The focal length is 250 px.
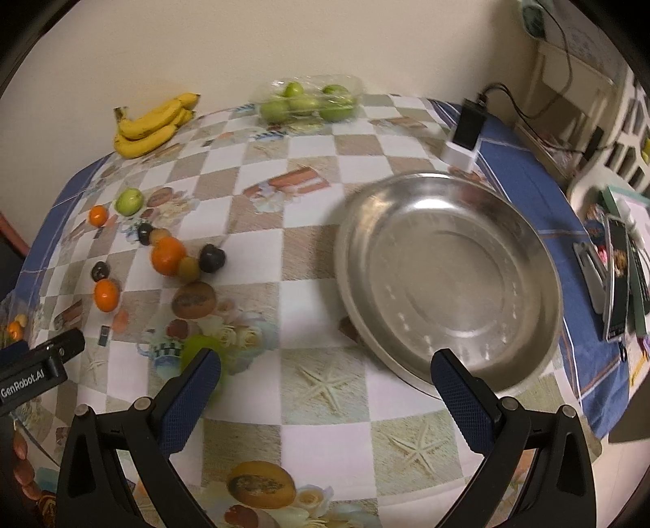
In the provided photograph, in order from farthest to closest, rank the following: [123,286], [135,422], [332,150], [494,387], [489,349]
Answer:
[332,150] > [123,286] > [489,349] > [494,387] > [135,422]

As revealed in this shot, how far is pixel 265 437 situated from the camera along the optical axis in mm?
160

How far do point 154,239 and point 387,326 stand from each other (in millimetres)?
266

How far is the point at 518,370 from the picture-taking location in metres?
0.155

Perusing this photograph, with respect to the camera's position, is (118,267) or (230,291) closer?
(230,291)

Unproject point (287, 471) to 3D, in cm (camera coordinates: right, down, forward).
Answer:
(-2.7, 14.3, 14.4)

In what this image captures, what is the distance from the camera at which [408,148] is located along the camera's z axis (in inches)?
12.63

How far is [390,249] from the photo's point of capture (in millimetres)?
235

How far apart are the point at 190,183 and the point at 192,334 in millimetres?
229

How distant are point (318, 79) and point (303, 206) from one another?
33.1 cm

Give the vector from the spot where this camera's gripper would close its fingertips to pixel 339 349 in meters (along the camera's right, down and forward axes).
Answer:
(0.011, 0.019, 0.065)

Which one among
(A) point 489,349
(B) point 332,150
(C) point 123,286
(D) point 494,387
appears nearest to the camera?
(D) point 494,387

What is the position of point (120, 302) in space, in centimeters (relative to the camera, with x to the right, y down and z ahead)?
(-24.0, 2.8, 22.2)

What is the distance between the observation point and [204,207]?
280mm

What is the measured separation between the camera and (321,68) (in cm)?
38.2

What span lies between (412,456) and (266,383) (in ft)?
0.426

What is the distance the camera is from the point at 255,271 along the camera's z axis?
0.762 ft

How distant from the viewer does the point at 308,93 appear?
0.390 m

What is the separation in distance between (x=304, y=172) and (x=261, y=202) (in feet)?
0.230

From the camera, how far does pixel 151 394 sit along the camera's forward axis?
0.572ft

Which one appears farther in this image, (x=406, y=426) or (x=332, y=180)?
(x=332, y=180)

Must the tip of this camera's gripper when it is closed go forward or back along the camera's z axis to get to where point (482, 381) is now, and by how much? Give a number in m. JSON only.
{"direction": "back", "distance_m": 0.057}

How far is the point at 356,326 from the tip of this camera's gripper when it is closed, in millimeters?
45

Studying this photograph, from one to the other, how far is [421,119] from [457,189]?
0.769 ft

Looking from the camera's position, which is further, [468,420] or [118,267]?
[118,267]

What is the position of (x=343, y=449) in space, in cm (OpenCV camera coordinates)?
(1.5, 12.6, 15.4)

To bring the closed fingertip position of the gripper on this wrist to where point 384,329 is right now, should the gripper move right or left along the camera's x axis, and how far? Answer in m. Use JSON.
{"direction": "right", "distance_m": 0.049}
